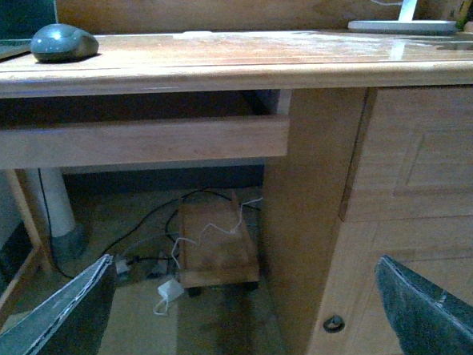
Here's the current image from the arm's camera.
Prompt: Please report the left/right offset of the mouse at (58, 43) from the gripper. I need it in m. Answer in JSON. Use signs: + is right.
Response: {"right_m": -0.194}

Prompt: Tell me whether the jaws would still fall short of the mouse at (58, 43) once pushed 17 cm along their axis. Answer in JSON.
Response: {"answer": true}

